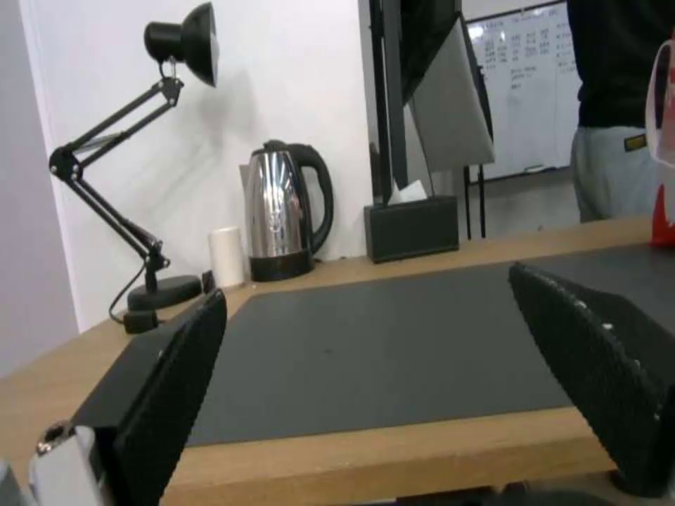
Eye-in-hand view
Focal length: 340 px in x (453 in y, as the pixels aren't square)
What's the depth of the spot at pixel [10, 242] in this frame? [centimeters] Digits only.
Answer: 77.0
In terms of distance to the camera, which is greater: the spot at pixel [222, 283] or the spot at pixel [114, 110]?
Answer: spot at pixel [114, 110]
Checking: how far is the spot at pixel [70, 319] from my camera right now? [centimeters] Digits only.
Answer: 89.7
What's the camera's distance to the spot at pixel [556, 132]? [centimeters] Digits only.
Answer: 261.1
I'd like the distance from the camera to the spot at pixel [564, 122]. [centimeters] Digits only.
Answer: 259.2
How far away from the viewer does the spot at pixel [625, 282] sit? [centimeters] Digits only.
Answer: 40.2
